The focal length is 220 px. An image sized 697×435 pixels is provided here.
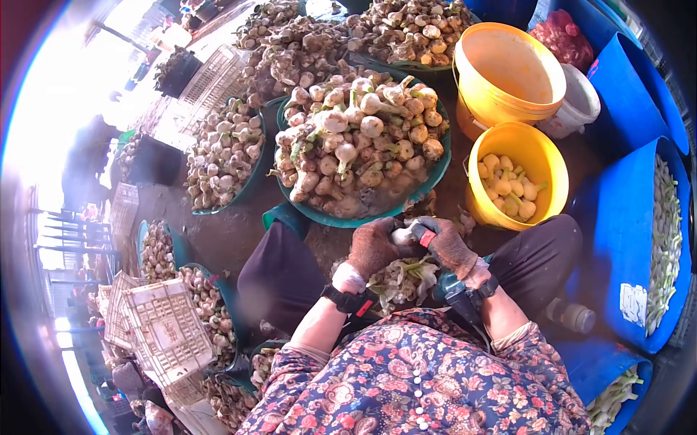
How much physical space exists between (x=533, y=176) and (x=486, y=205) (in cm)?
26.3

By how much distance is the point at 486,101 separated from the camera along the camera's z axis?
0.409 meters

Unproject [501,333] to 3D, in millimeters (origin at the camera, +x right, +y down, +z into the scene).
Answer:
(235, 189, 297)

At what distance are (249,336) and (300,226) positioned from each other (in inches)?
27.49

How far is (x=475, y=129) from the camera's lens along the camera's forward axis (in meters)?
0.553

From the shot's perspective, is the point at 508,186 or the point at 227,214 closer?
the point at 508,186

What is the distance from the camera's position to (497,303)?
1.007 feet

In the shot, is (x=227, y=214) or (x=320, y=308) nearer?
(x=320, y=308)

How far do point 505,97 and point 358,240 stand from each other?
43.6 cm

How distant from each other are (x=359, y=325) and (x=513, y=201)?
21.25 inches

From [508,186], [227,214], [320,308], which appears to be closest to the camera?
[320,308]

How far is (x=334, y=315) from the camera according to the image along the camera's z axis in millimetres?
343

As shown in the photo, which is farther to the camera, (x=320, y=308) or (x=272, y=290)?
(x=272, y=290)

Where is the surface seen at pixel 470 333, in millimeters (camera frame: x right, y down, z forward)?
(210, 218, 367)

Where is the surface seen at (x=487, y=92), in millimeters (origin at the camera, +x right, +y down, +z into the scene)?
(273, -292, 380)

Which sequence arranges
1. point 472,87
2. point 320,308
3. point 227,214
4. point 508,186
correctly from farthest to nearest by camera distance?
point 227,214 > point 508,186 > point 472,87 > point 320,308

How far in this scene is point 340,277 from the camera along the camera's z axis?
1.213 ft

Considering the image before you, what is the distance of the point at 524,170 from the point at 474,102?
0.260 meters

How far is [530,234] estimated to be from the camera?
354 millimetres

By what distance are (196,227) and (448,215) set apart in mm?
1286

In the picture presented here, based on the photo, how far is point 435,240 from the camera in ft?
1.156

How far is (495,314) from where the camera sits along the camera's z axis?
30.3cm

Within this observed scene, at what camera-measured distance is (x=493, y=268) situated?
0.400 m
